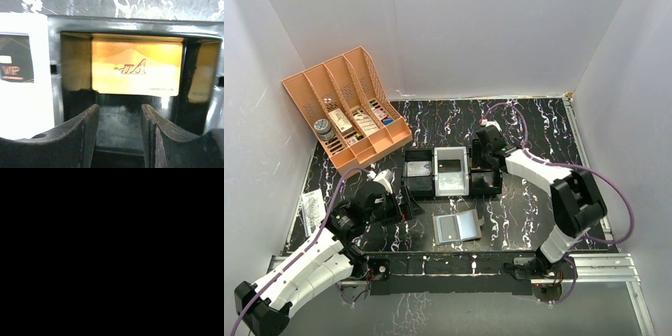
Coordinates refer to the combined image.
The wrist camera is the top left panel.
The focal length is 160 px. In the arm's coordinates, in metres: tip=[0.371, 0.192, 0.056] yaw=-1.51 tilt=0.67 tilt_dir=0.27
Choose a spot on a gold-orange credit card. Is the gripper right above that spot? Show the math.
Gold-orange credit card: at (136, 67)
Going straight down, the gripper lands at: (126, 96)
Gap right in the image ≈ 0.013 m
Gap up in the image ≈ 0.035 m
Image right, in the arm's axes = (cos(yaw), sin(yaw)) = (cos(-1.51), sin(-1.51)) = (0.061, -0.998)
Image up, in the arm's axes = (-sin(yaw), cos(yaw)) = (0.998, 0.061)
Move = gap right × image right + gap up × image up = 0.013 × (0.061, -0.998) + 0.035 × (0.998, 0.061) = (0.036, -0.011) m
New position = tip + move = (0.371, 0.192) + (0.036, -0.011) = (0.407, 0.181) m
Length of the move = √(0.036² + (-0.011)²) = 0.038 m
Lined up (within 0.02 m)? 0.038 ≥ 0.02, so no
